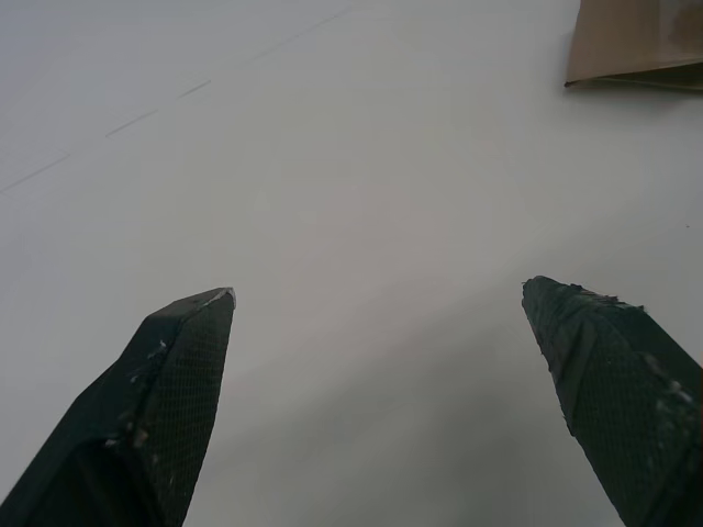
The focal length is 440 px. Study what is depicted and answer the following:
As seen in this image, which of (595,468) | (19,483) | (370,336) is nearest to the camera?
(19,483)

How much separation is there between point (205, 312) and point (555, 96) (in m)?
0.185

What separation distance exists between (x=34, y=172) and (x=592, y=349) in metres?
0.306

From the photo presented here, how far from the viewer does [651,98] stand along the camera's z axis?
0.181 meters

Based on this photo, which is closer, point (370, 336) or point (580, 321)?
point (580, 321)

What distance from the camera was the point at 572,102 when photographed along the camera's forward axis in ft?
0.623

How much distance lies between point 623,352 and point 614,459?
0.018m

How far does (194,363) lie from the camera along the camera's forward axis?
7.6 centimetres

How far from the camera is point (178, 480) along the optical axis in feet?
0.223

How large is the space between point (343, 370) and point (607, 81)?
6.86 inches

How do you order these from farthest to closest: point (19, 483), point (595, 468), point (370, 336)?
1. point (370, 336)
2. point (595, 468)
3. point (19, 483)

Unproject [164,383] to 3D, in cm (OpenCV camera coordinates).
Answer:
(-2.8, 1.8, 6.4)

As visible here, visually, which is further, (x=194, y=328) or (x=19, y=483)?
(x=194, y=328)

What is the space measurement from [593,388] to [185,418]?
0.070 metres

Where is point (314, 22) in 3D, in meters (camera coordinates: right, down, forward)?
(-0.024, -0.158, 0.278)

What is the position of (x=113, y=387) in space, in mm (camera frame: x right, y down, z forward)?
(-34, 17, 61)

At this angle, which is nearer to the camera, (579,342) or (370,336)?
(579,342)

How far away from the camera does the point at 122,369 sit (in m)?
0.064

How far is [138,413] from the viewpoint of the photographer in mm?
58

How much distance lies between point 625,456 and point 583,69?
179 millimetres

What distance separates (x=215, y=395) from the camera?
8.7cm

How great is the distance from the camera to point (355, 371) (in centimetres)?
13.4

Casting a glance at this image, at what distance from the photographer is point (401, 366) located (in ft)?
0.436
